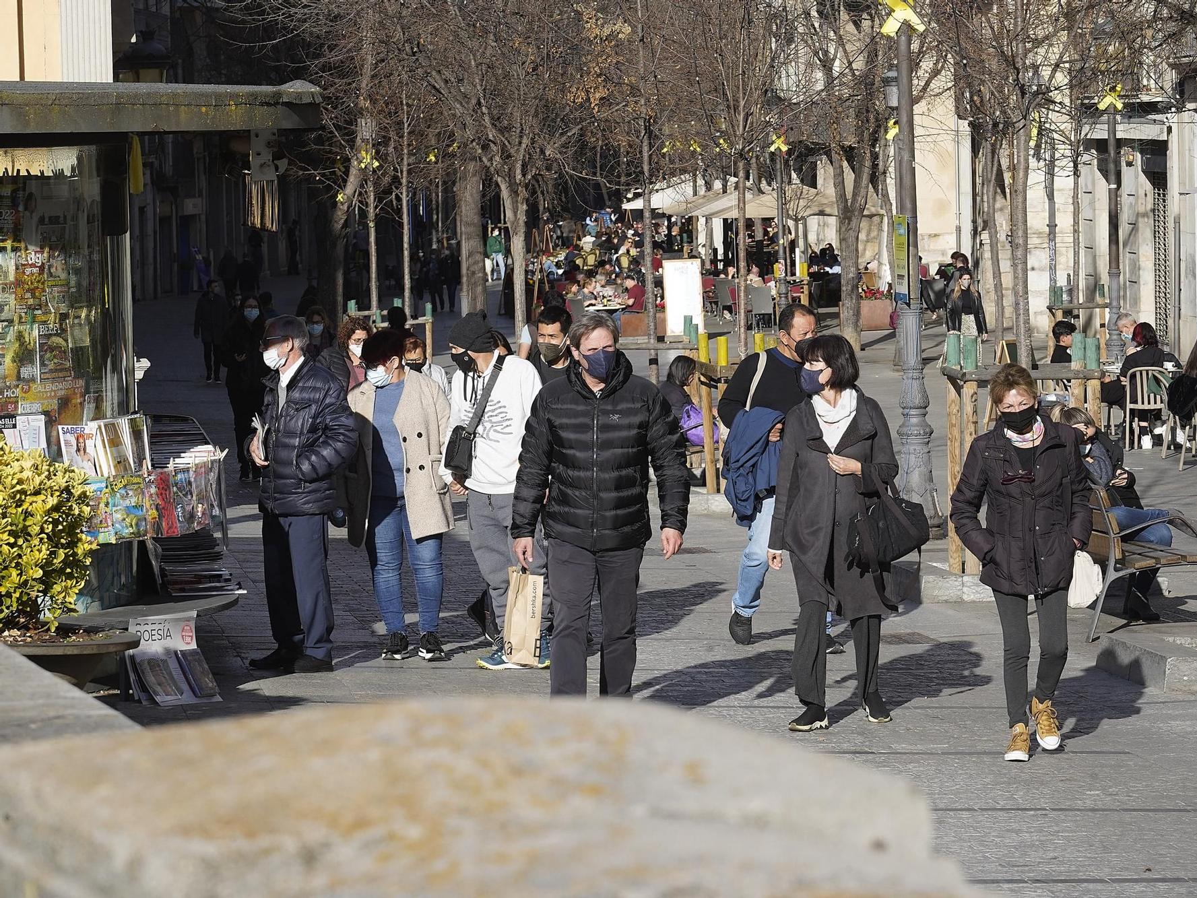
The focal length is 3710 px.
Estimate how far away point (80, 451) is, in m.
17.83
